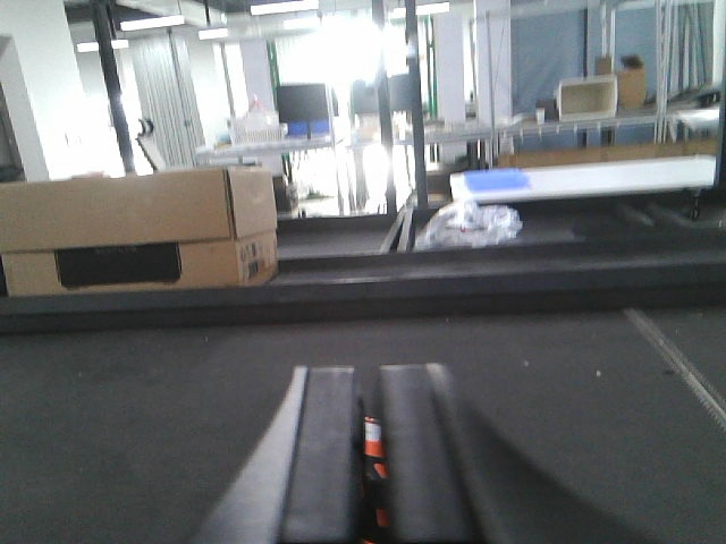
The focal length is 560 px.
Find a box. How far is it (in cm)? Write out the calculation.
Pixel: (137, 228)
Endpoints: (135, 176), (140, 288)
Size in the image = √((140 - 135)² + (288 - 176)²) = 112 px
True size ≈ 21.2 cm
Distance from the camera = focal length × true size / size in the image = 560 × 21.2 / 112 = 106.0 cm
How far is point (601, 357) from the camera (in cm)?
79.7
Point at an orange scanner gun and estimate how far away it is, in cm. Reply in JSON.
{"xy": [371, 442], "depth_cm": 8.6}
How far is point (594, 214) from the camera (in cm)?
181.5
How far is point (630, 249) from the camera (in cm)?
115.3
